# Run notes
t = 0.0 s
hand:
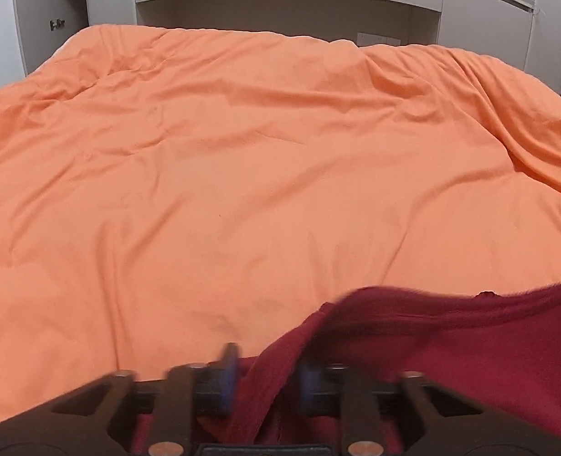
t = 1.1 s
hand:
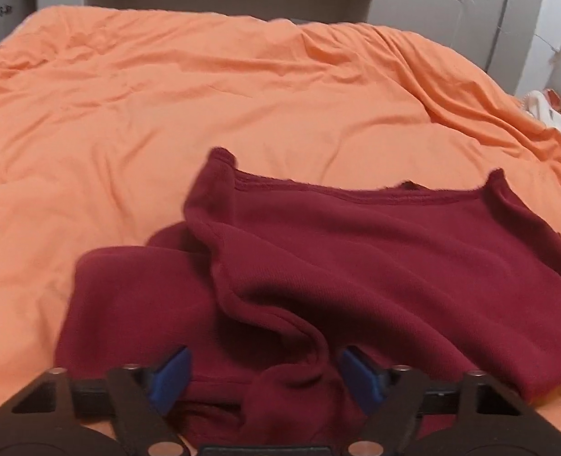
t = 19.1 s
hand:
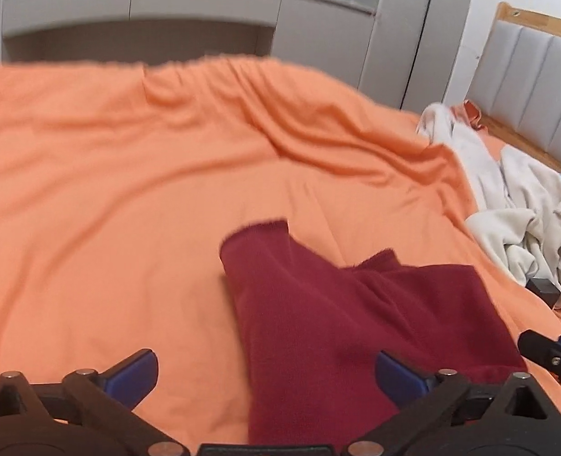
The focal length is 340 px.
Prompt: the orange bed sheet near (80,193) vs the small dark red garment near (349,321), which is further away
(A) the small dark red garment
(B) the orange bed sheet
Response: B

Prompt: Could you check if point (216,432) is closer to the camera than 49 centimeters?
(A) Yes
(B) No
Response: A

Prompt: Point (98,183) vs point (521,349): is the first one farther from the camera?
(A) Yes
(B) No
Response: A

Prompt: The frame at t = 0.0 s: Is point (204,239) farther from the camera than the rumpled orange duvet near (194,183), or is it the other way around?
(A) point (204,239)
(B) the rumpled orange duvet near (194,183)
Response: B

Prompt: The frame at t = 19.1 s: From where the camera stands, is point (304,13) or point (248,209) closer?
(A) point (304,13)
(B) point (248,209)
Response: B

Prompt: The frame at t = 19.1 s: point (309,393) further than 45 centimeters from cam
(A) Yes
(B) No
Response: B

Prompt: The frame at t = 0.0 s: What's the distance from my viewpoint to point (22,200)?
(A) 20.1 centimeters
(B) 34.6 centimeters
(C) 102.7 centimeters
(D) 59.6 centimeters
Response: B

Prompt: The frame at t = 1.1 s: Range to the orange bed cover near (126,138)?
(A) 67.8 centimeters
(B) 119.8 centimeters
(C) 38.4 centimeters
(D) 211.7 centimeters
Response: C

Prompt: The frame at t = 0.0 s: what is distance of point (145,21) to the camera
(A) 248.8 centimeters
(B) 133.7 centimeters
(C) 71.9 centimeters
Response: B

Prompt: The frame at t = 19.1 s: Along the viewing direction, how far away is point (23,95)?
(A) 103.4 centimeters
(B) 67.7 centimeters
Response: B

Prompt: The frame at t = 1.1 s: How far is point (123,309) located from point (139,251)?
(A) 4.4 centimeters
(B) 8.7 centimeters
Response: A

